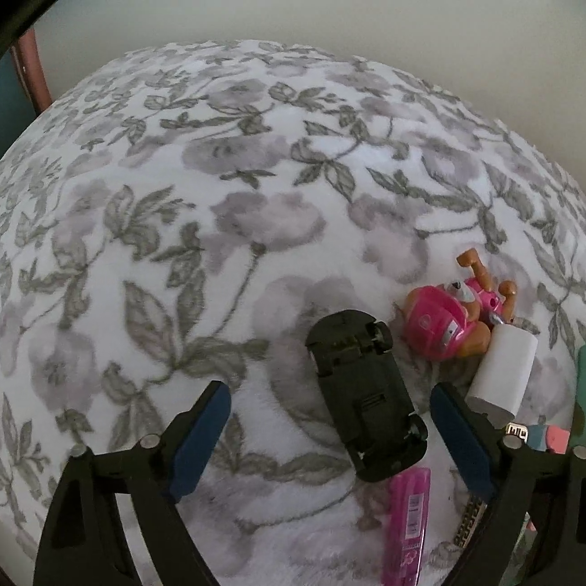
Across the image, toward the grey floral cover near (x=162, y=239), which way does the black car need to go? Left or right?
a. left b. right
a. left
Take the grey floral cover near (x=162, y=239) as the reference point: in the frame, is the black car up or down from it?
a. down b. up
a. down
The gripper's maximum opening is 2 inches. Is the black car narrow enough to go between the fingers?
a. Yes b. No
a. Yes
